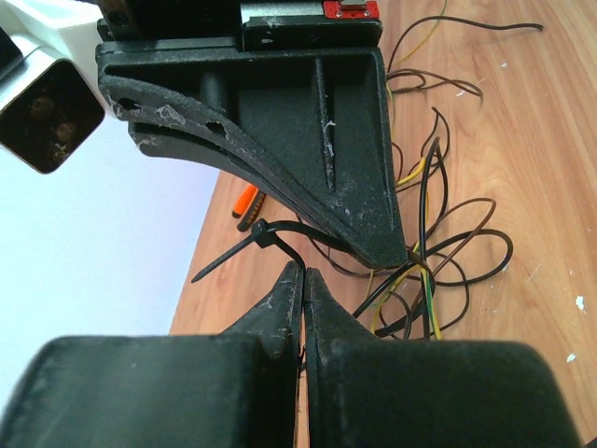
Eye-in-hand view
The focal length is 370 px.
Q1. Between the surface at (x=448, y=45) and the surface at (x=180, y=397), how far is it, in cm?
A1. 38.6 centimetres.

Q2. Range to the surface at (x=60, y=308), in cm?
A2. 52.3 centimetres.

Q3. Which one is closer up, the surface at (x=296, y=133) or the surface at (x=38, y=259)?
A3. The surface at (x=296, y=133).

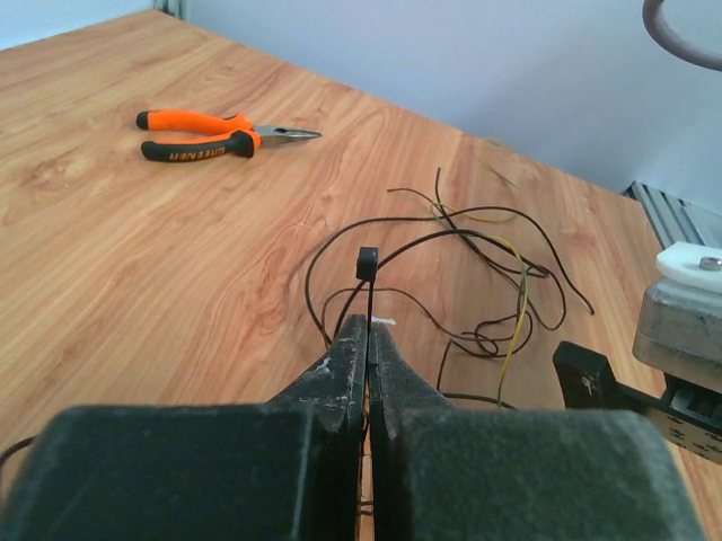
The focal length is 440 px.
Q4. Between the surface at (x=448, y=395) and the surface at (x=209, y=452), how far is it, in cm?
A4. 25.8 centimetres.

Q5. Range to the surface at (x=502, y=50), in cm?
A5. 57.8 centimetres.

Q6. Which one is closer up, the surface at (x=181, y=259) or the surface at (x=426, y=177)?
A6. The surface at (x=181, y=259).

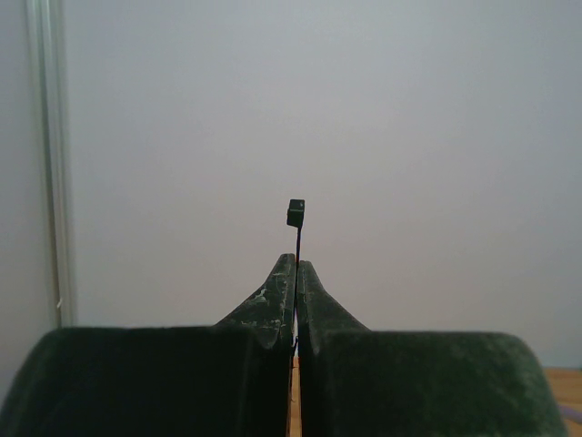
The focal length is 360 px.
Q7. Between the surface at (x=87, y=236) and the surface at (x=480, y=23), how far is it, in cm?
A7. 75.2 centimetres.

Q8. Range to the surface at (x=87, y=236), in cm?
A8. 62.6 centimetres.

